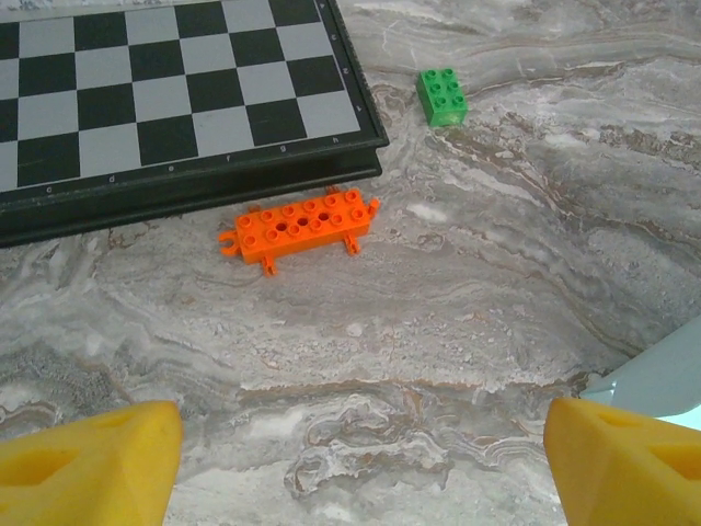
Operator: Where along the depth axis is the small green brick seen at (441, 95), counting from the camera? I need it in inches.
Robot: 14.8 in
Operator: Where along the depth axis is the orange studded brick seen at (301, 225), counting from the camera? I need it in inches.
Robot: 12.7 in
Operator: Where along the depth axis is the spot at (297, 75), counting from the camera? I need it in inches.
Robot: 13.5 in
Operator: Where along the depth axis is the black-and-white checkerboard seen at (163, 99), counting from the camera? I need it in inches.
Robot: 12.7 in
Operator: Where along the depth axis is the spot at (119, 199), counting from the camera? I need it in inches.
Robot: 11.8 in
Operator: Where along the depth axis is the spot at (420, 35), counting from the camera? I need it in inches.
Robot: 17.0 in
